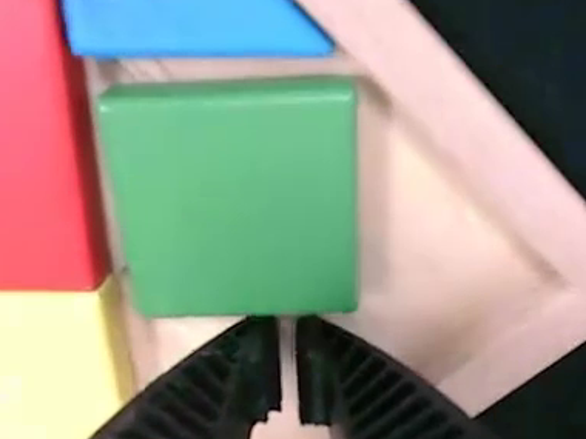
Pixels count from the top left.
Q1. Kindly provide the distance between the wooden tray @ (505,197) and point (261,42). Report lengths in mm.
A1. Estimated: 42 millimeters.

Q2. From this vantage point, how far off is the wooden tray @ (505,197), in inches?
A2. It's 4.0 inches away.

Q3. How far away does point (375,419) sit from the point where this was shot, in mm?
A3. Around 100 millimeters.

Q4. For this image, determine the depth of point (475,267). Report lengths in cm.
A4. It's about 11.3 centimeters away.

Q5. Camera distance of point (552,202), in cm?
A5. It's roughly 10.2 centimeters from the lens.

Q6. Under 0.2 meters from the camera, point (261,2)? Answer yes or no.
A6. Yes.

